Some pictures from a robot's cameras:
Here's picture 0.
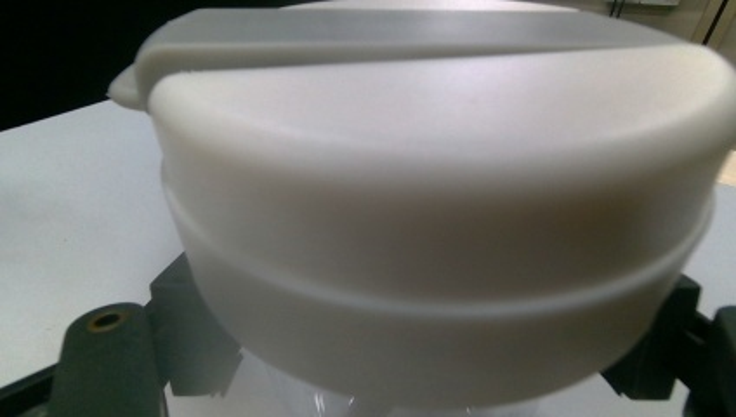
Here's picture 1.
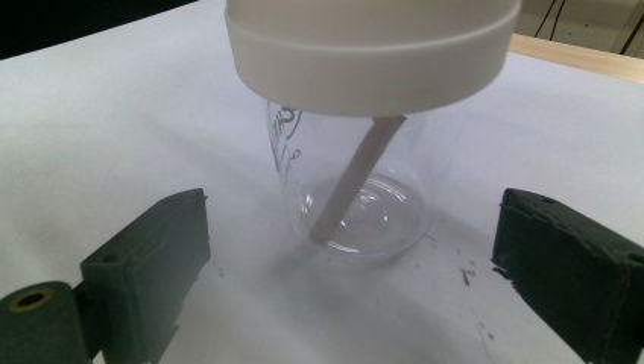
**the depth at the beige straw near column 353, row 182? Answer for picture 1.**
Around 0.134 m.

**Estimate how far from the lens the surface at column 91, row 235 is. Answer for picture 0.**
That's 0.214 m.

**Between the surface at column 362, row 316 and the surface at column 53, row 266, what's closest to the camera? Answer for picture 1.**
The surface at column 362, row 316 is closer to the camera.

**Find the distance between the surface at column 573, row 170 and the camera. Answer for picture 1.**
Maybe 0.185 m.

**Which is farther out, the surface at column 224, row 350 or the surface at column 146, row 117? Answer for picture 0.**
the surface at column 146, row 117

